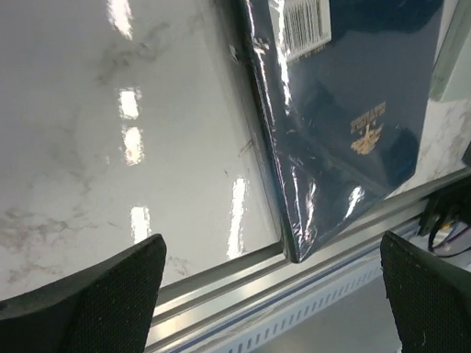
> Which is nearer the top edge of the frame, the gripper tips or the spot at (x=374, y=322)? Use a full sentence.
The gripper tips are closer to the top edge than the spot at (x=374, y=322).
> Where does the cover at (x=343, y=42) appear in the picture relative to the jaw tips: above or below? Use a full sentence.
The cover at (x=343, y=42) appears above the jaw tips in the picture.
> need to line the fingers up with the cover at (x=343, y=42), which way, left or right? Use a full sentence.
Relative to the end effector, the cover at (x=343, y=42) falls on the right.
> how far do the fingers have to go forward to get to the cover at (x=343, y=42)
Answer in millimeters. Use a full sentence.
Depth-wise, along the approach, the cover at (x=343, y=42) lies in front of the fingers by 108 millimetres.
